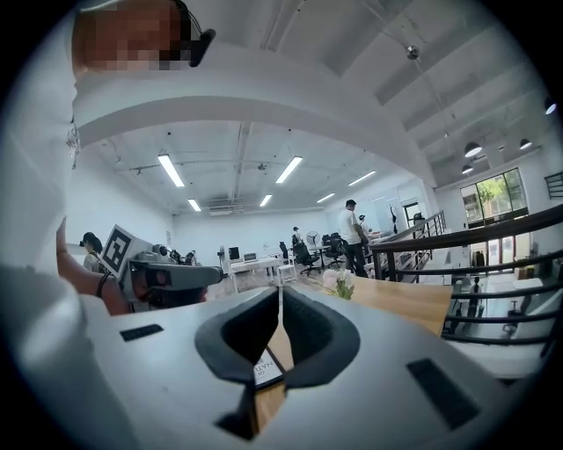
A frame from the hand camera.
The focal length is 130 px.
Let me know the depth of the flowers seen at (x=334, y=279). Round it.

Approximately 0.4 m.

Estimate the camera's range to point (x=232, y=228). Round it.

The depth is 5.6 m.

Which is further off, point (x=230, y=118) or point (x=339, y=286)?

Point (x=230, y=118) is further.

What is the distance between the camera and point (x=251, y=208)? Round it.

Roughly 5.7 m from the viewpoint.

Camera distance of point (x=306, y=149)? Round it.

Its depth is about 3.5 m.

